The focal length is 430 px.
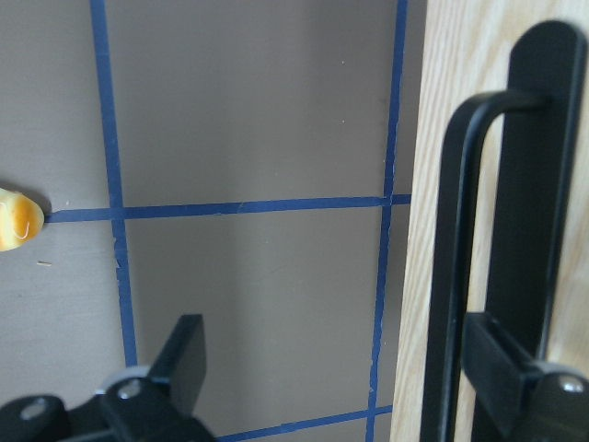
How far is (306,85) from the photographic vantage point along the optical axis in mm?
365

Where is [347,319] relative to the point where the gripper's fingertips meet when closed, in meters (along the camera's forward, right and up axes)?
(0.277, 0.034, -0.062)

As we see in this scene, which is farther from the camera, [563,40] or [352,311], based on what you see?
[352,311]

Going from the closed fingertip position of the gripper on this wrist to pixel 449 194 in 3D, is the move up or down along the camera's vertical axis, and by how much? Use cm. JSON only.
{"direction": "up", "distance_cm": 4.6}

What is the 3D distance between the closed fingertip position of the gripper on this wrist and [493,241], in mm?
67

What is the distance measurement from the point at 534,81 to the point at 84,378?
1.325 ft

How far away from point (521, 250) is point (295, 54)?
26.6 centimetres

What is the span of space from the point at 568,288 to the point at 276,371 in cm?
33.7

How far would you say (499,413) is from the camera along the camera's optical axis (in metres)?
0.117

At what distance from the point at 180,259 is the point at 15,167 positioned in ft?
0.467

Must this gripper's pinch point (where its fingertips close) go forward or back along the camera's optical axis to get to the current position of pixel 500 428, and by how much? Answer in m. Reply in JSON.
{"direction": "back", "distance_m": 0.042}

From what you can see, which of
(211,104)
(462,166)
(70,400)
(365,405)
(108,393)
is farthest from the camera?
(365,405)

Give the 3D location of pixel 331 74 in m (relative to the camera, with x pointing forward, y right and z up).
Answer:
(0.368, 0.025, 0.124)

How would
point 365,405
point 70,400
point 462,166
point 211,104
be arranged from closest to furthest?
1. point 462,166
2. point 211,104
3. point 70,400
4. point 365,405

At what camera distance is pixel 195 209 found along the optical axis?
367 mm

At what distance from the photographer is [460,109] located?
5.28 inches

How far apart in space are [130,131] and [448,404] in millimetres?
297

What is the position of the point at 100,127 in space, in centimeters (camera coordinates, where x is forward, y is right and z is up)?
(33.0, -15.5, 7.1)

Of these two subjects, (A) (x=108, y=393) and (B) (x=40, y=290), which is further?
(B) (x=40, y=290)

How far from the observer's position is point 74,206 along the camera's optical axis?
1.115ft

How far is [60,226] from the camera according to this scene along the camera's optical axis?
34.1 centimetres

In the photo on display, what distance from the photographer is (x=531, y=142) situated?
0.143 metres

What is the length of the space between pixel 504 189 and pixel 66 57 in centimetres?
31.0

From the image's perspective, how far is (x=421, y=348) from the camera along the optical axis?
221 millimetres

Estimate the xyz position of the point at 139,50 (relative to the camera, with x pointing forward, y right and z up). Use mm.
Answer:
(324, -123, 128)

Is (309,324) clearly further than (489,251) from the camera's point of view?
Yes

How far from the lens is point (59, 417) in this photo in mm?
92
